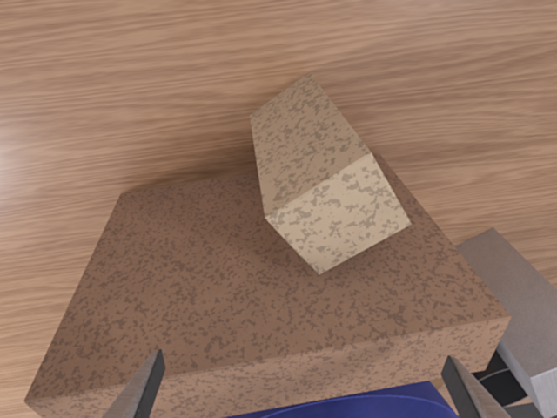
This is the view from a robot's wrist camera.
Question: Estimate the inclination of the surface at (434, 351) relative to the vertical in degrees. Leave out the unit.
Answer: 90

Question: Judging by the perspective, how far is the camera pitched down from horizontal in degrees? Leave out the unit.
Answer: 54

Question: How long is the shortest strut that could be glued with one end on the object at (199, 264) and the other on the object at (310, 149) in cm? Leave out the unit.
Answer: 0.6

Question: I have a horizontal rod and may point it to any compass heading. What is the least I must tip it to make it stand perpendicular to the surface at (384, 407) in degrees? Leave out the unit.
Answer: 15

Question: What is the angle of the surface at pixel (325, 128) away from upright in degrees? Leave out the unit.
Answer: 0

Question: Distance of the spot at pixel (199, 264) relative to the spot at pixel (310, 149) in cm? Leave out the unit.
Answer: 8.5

